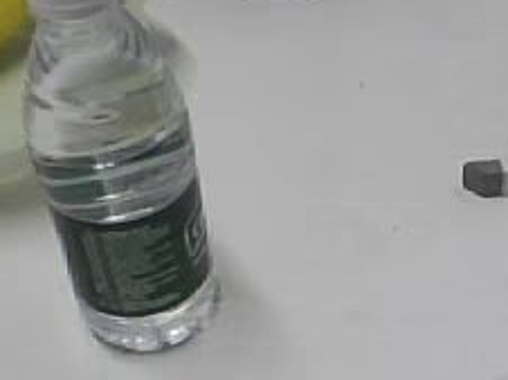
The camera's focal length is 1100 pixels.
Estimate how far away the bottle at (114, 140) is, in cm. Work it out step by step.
Real size ~ 5.5 cm
Edge pixels: (34, 159), (190, 124)
Size in the image = sqrt((190 - 34)**2 + (159 - 124)**2) = 160 px
Depth = focal length * real size / size in the image = 1100 * 5.5 / 160 = 37.8 cm
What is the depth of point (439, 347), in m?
0.448
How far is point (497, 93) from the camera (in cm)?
55.6
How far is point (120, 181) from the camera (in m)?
0.384
